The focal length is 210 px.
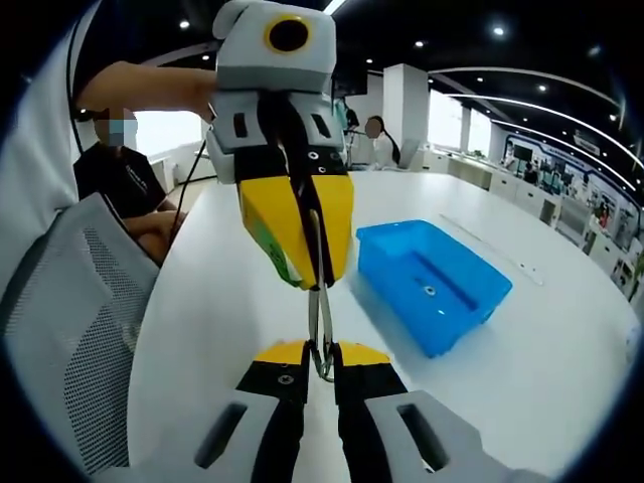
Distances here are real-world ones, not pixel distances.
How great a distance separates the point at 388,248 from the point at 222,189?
54.1 centimetres

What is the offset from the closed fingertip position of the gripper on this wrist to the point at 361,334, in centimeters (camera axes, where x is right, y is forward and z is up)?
(3.3, 6.1, -2.2)

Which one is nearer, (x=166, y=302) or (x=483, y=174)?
(x=166, y=302)

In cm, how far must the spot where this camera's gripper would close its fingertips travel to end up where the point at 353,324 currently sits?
7.8

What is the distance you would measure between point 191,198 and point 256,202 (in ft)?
11.271

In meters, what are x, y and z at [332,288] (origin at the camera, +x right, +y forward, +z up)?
(0.011, 0.243, -0.049)

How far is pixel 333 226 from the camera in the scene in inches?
3.42

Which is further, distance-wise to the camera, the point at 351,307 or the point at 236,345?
the point at 351,307

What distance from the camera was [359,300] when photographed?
0.226m

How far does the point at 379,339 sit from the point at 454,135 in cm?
592.3

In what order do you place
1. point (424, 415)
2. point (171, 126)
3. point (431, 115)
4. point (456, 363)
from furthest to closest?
1. point (431, 115)
2. point (171, 126)
3. point (456, 363)
4. point (424, 415)

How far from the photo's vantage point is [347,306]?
219 mm

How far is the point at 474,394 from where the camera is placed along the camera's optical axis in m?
0.115

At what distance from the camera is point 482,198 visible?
0.647 m

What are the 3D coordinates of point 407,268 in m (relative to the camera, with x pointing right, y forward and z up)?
(0.114, 0.272, -0.030)

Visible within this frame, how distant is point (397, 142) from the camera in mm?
3708

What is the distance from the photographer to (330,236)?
8.5 centimetres

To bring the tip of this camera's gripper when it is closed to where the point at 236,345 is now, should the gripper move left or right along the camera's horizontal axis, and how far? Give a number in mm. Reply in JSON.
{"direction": "left", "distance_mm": 83}

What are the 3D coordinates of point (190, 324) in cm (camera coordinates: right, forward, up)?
(-13.8, 18.1, -8.2)

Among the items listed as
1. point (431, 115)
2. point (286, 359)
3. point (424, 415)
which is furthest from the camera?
point (431, 115)

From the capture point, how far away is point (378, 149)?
196.0cm

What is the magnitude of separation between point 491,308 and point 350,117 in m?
2.164

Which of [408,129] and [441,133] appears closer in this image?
[408,129]

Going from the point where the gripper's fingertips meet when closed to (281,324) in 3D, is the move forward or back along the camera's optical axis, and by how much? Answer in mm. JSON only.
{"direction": "forward", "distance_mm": 69}

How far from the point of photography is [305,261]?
0.080 meters

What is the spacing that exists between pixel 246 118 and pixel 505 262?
0.437 m

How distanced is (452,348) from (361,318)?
0.330 ft
